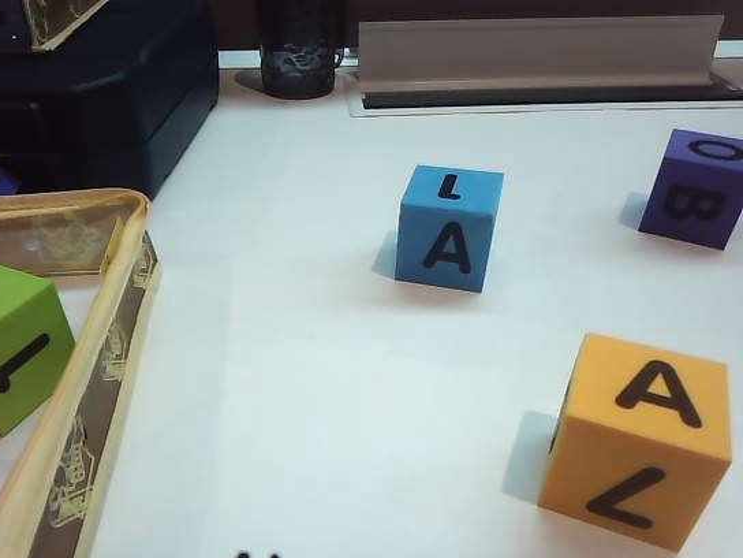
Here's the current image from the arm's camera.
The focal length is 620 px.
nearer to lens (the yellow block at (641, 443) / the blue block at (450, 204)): yellow block
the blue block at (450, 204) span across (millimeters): 50
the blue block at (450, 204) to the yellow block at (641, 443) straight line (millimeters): 168
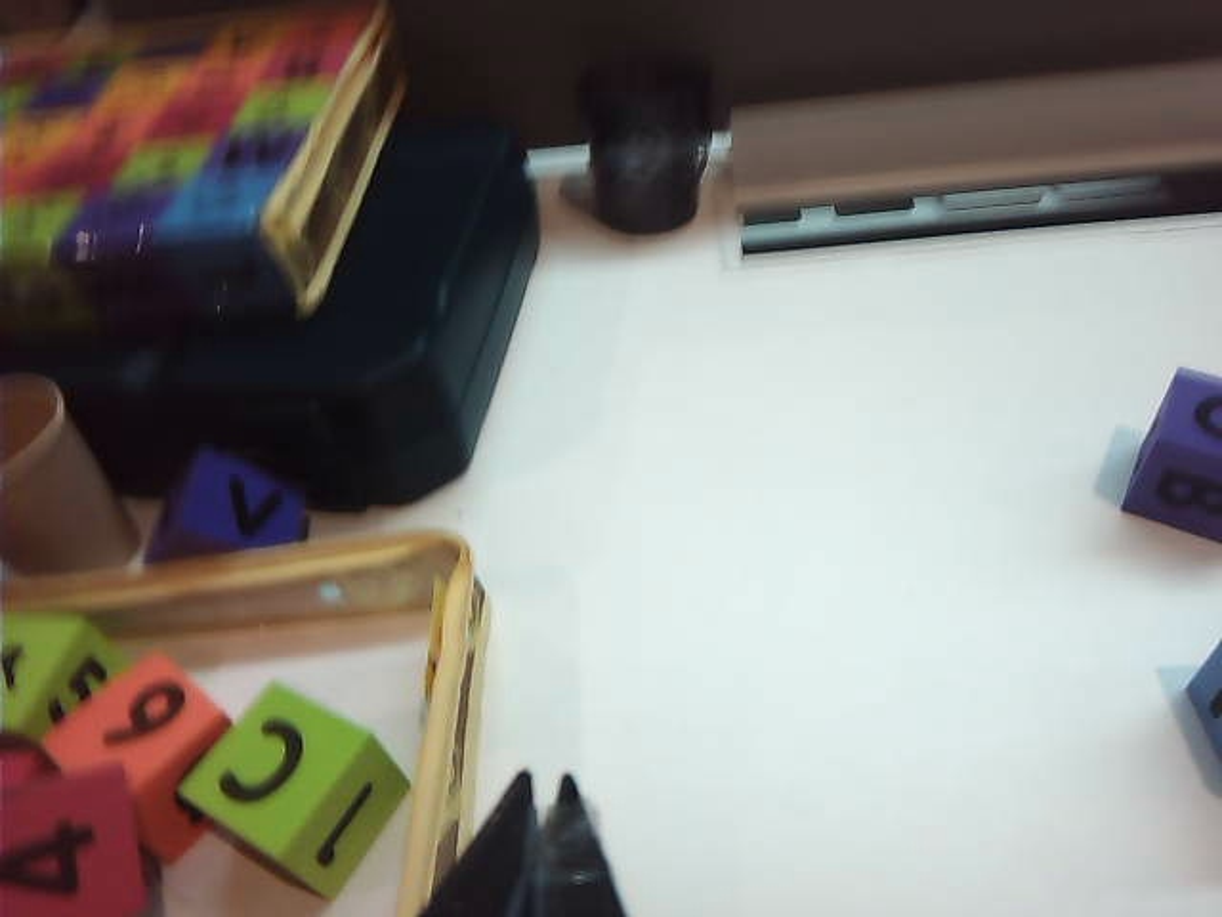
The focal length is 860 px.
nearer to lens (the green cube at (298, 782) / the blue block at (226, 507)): green cube
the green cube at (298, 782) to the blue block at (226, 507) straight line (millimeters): 145
